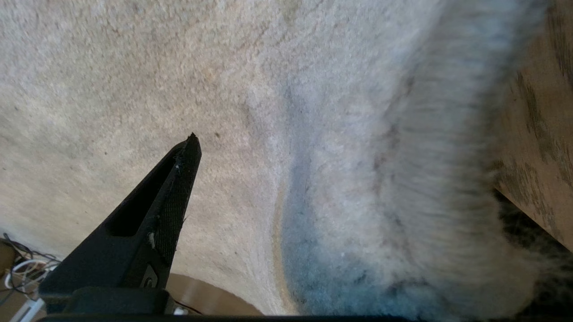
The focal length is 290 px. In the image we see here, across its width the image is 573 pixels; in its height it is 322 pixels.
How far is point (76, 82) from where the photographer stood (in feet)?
0.727

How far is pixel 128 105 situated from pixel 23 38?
0.075m

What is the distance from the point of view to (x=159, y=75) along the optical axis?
7.44 inches

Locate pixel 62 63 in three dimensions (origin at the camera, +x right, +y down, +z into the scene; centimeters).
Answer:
(-15.9, -7.3, 20.9)

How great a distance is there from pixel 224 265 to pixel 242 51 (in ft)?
1.168

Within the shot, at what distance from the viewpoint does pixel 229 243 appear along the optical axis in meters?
0.369

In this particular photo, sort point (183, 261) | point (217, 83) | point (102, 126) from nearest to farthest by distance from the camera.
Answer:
1. point (217, 83)
2. point (102, 126)
3. point (183, 261)

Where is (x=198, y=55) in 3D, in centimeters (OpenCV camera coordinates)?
(-5.1, -6.3, 16.9)

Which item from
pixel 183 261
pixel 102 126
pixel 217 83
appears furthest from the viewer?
pixel 183 261

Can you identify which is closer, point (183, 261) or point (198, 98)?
point (198, 98)

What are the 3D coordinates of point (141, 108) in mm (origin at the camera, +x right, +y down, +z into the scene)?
(-109, -43, 222)

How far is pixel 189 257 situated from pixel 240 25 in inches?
16.28

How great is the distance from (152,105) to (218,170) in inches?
2.96

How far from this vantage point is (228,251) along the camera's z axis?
391 millimetres

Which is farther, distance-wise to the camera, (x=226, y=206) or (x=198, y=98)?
(x=226, y=206)

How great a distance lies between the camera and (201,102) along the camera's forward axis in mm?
198

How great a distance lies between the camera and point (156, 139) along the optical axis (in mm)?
249

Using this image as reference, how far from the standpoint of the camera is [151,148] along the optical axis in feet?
0.856

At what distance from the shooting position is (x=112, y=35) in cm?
17.5

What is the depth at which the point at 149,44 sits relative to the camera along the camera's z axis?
17.2 cm

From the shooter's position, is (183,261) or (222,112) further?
(183,261)

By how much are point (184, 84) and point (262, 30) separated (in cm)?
6.9
